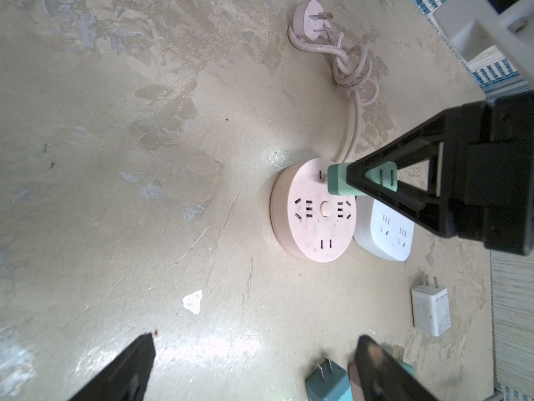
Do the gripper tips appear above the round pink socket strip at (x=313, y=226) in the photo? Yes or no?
No.
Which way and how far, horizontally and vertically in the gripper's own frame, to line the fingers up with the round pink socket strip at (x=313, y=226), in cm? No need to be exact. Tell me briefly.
Go 6 cm to the right and 4 cm down.
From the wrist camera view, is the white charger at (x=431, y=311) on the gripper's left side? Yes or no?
no
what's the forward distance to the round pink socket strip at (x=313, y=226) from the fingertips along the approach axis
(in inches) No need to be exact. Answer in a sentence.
The along-axis distance from the fingertips to the round pink socket strip at (x=313, y=226) works out to 5 in.
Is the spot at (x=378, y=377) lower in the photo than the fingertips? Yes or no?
Yes.
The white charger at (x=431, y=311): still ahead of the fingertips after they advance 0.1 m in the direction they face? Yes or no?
yes
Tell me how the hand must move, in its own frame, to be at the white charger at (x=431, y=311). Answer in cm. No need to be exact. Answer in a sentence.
Shift 26 cm to the right, 21 cm down and 16 cm forward.
